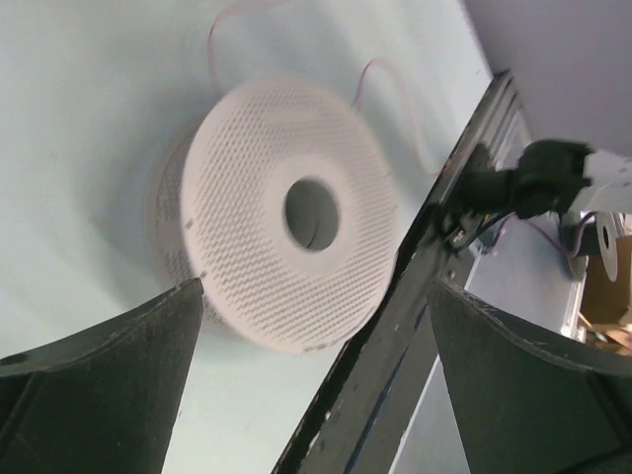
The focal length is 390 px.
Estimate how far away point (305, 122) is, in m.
0.282
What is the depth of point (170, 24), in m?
0.286
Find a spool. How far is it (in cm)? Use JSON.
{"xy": [248, 197], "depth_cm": 24.5}
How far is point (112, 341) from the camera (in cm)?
8.7
